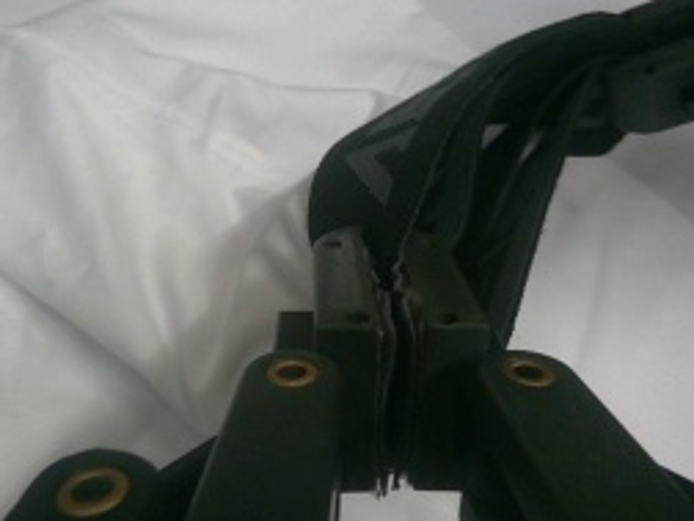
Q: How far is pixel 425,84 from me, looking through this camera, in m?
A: 0.229 m
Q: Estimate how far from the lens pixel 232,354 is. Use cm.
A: 15.0 cm
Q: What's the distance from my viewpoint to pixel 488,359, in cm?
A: 7.6 cm
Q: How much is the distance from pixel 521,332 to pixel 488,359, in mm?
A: 108 mm
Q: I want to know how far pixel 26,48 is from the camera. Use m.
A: 0.184 m
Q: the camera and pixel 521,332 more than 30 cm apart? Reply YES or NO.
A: NO
